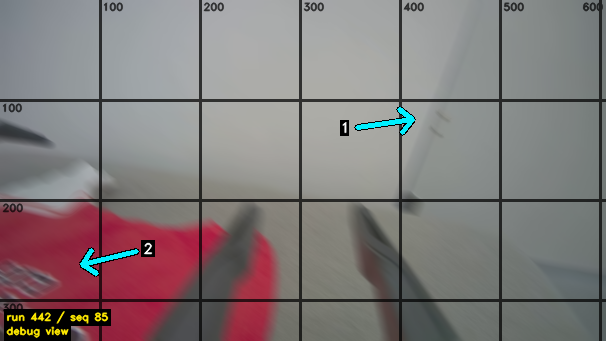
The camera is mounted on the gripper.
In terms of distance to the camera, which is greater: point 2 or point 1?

Point 1

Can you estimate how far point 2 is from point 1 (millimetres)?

593 mm

